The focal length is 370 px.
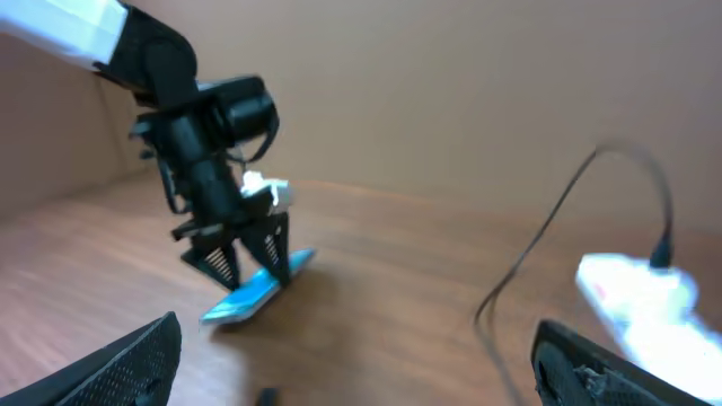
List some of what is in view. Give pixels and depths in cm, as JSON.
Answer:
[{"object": "blurred socket", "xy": [643, 296], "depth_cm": 30.3}, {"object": "phone", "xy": [254, 290], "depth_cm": 38.5}]

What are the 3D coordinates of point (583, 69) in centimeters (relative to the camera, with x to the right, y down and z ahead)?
(30.1, -17.7, 48.2)

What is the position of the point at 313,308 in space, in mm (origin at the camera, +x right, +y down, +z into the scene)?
(-49, 116, 401)

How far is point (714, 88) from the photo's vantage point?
1.406ft

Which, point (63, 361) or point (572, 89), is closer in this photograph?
point (63, 361)

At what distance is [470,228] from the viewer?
0.54m

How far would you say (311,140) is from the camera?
754 millimetres

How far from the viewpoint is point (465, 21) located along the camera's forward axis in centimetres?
52.9

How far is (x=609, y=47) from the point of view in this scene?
46.0cm

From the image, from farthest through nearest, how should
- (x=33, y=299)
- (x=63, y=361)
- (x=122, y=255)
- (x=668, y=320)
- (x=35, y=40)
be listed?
(x=122, y=255), (x=33, y=299), (x=63, y=361), (x=668, y=320), (x=35, y=40)

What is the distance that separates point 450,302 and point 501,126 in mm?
307

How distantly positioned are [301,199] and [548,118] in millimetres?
431

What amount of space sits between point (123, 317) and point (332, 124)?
0.47m

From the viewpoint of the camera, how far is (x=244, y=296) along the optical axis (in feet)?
1.25

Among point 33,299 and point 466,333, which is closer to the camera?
point 466,333

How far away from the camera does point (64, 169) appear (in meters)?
0.82

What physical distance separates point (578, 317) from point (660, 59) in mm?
336

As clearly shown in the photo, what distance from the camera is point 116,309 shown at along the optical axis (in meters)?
0.42
